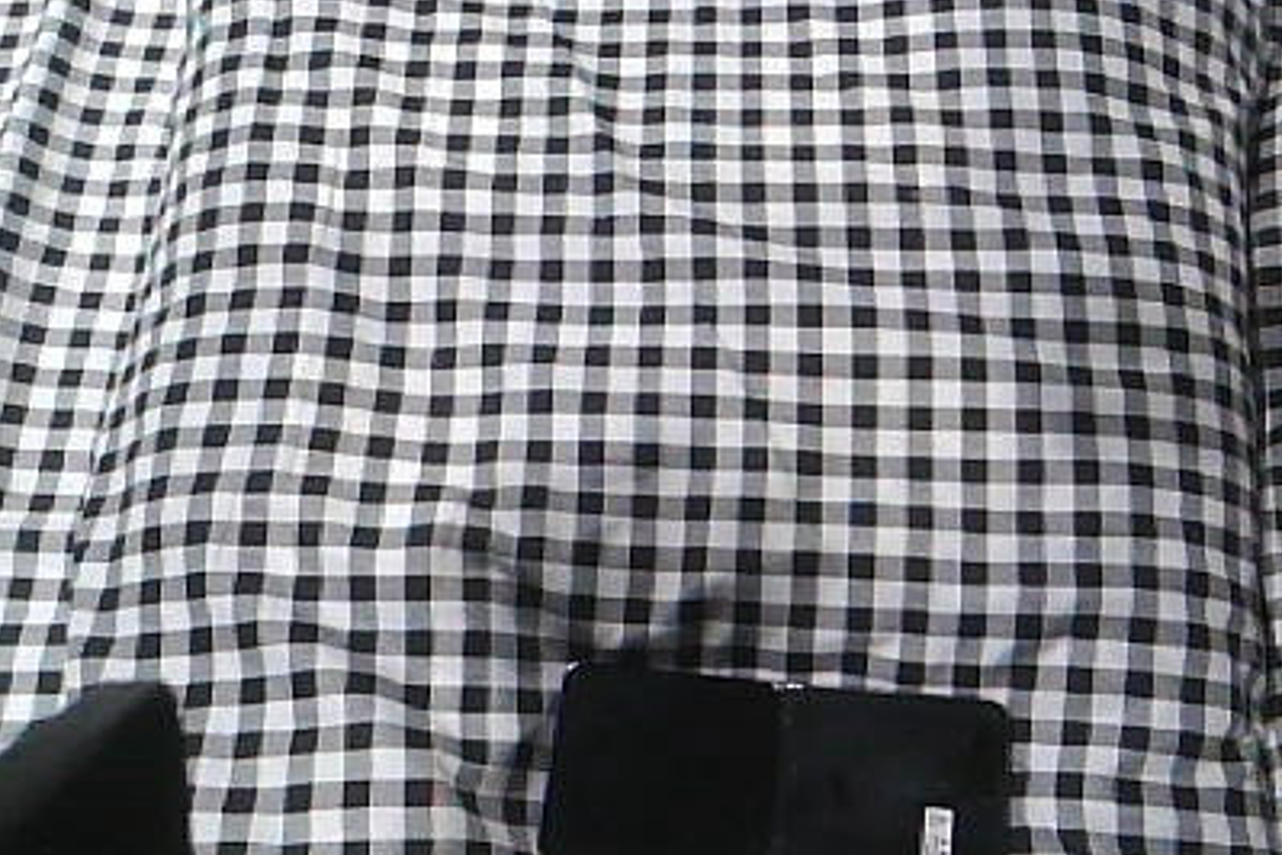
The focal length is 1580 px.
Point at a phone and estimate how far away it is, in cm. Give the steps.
Position in the image: (695, 776)
Opposite edges: (549, 764), (1007, 801)
Size in pixels = √((1007 − 549)² + (801 − 764)²) = 459 px
Real size ≈ 16.8 cm
Depth = focal length × real size ÷ size in pixels = 1580 × 16.8 ÷ 459 = 57.8 cm
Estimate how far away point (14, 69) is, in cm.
78.7
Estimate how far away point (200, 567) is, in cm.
58.9
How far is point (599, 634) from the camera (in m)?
0.597
